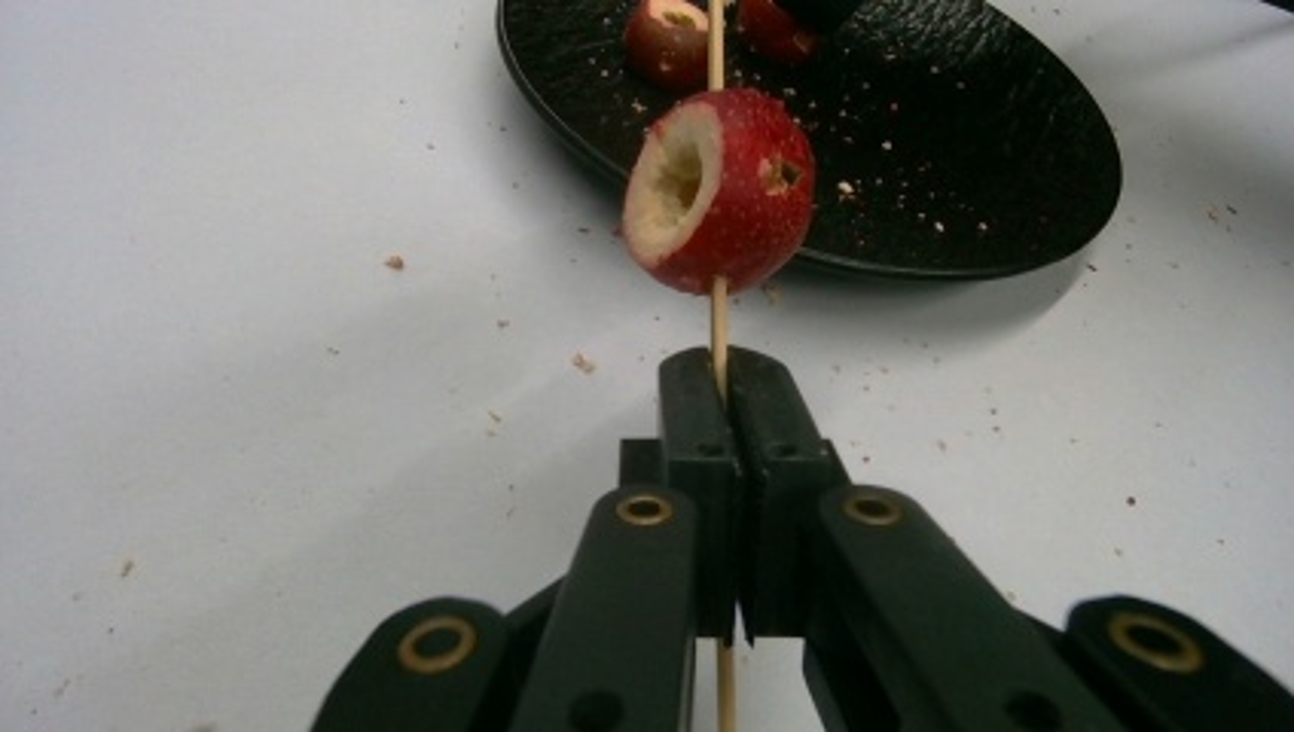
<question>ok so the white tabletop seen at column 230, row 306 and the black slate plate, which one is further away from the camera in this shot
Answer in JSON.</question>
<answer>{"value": "black slate plate"}</answer>
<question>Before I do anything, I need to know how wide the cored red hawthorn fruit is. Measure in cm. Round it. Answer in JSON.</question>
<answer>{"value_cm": 3}</answer>
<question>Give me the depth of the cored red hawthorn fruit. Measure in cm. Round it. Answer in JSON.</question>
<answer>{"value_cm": 9}</answer>
